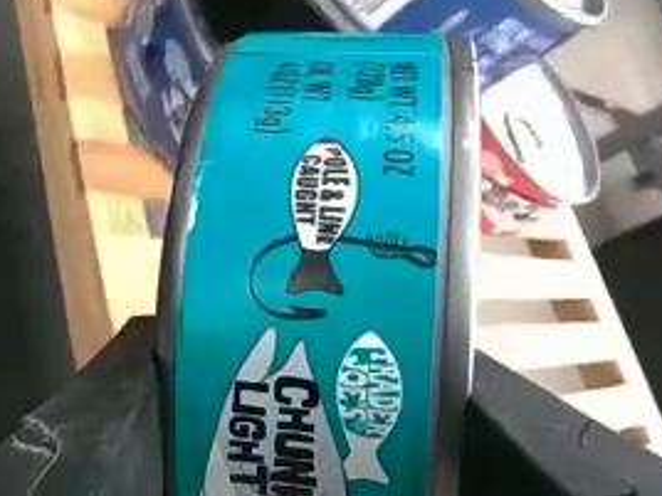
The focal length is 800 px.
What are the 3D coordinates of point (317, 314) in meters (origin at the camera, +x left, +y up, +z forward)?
(0.002, -0.007, 0.084)

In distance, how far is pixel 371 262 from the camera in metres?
0.084

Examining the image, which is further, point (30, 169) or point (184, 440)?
point (30, 169)

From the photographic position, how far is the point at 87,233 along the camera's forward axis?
18.7 cm

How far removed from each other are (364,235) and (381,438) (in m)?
0.021

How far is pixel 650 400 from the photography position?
0.348m

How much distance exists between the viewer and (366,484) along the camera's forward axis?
84 mm

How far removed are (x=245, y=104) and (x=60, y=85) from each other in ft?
0.407

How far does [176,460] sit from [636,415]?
0.286 metres

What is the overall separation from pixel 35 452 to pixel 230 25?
0.434 feet

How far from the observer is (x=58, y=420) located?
0.072 metres

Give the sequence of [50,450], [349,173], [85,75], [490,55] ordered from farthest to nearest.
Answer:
[85,75]
[490,55]
[349,173]
[50,450]

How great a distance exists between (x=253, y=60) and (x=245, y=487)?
0.165 ft

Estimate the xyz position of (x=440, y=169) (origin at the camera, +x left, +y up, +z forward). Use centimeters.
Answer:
(-1.1, 0.8, 8.7)

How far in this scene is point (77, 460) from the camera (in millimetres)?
65

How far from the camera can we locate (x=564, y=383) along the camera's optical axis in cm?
31.7

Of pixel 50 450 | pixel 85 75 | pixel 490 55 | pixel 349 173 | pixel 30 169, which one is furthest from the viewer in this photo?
pixel 30 169

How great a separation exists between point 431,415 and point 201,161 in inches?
1.45

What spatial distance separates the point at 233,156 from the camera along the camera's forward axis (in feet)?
0.291

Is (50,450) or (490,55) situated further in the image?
(490,55)

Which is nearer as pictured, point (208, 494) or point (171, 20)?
point (208, 494)

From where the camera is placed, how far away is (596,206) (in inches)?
118.15

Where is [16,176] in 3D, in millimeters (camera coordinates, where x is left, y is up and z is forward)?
(155, 35, 376)
